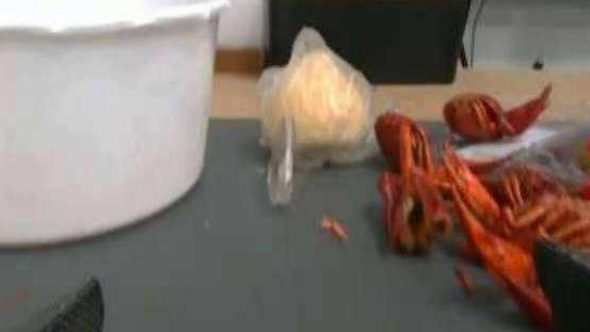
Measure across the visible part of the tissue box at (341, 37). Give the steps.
True span ≈ 23.2 cm
Edges: (266, 37), (461, 38)
Apparent span = √((461 - 266)² + (38 - 37)²) = 195 px
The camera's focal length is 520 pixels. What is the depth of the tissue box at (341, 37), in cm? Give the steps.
Distance from the camera = focal length · true span / apparent span = 520 · 23.2 / 195 = 61.9 cm
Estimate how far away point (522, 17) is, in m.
2.612
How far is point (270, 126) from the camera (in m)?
0.372
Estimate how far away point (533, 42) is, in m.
2.656
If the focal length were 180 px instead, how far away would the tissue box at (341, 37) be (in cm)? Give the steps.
Distance from the camera = focal length · true span / apparent span = 180 · 23.2 / 195 = 21.4 cm
